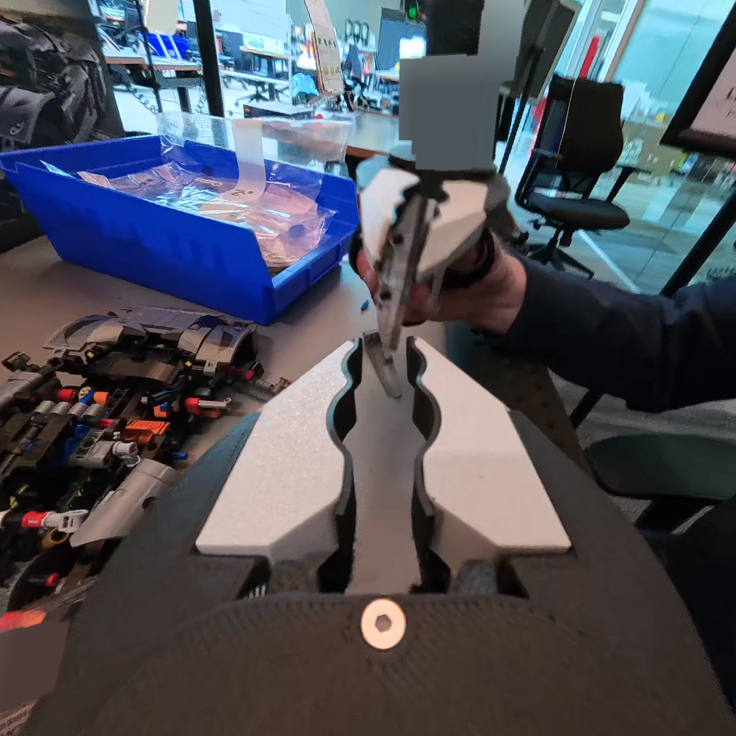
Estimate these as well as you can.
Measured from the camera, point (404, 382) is 13 in away.
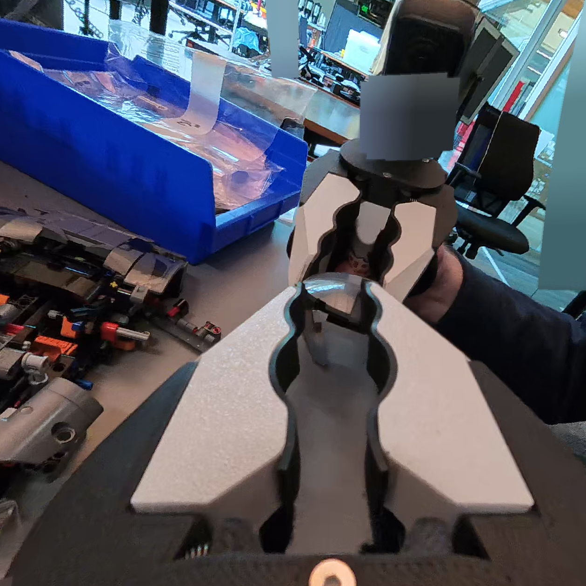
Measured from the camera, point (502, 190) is 86 in away.
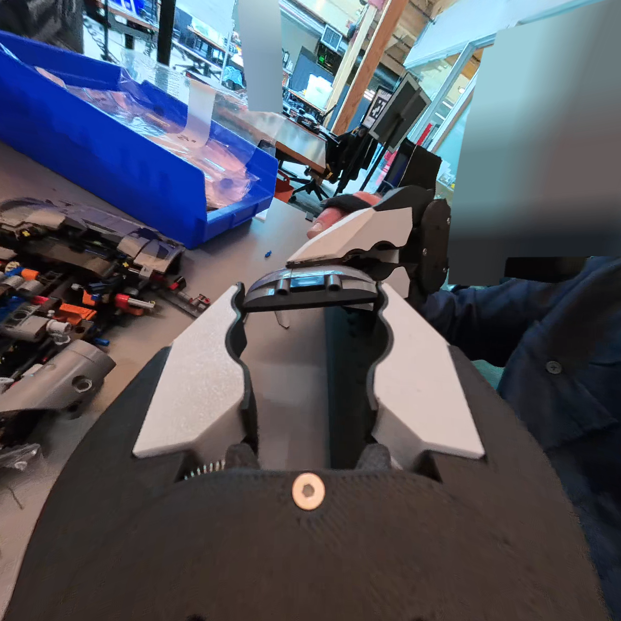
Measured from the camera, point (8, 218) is 7 in away.
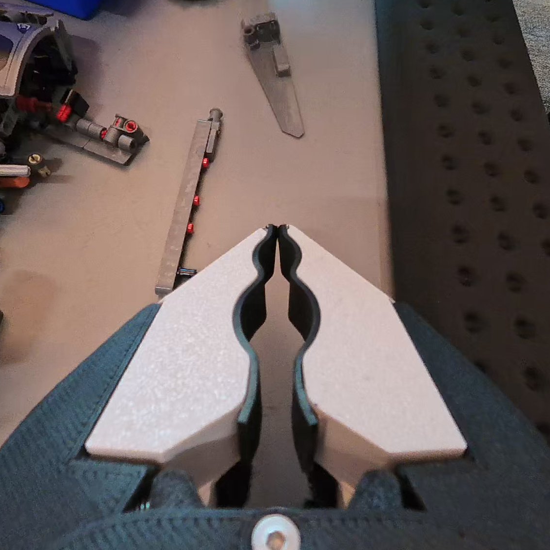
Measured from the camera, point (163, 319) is 4 in away.
